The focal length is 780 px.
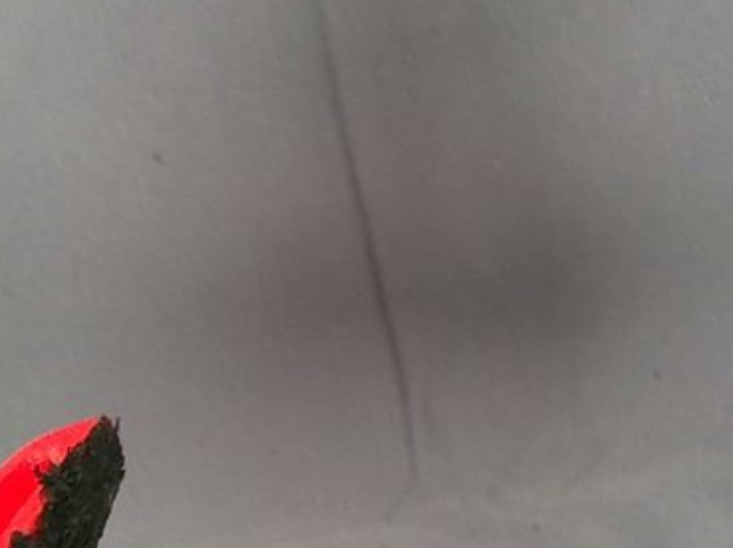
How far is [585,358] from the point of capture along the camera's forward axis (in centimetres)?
20.8

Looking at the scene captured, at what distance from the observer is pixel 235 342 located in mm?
203

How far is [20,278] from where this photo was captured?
194mm

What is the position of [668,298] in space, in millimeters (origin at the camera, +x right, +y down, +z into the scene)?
(80, 7, 201)

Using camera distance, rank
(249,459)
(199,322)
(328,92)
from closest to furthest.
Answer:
(328,92) < (199,322) < (249,459)

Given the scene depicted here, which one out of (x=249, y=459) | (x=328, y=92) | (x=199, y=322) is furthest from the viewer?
(x=249, y=459)

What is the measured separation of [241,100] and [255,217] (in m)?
0.029

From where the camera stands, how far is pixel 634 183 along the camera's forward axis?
0.612ft

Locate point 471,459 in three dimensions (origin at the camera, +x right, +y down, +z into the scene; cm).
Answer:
(3.1, 5.4, 22.2)

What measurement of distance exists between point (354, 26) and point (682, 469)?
0.522ft

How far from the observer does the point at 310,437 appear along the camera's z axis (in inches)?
8.57

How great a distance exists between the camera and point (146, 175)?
0.600 feet

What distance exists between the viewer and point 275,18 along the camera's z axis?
16.8cm

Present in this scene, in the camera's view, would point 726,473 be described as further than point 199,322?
Yes

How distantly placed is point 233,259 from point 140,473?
0.074 m

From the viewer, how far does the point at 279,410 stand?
0.213 meters

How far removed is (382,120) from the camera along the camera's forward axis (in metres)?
0.178

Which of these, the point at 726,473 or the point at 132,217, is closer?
the point at 132,217

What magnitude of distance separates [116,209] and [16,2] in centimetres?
4.9

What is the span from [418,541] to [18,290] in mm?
135

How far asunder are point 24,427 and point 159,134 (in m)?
0.094

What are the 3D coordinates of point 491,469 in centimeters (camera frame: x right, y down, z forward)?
(3.7, 5.7, 22.4)

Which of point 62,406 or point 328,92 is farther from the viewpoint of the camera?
point 62,406
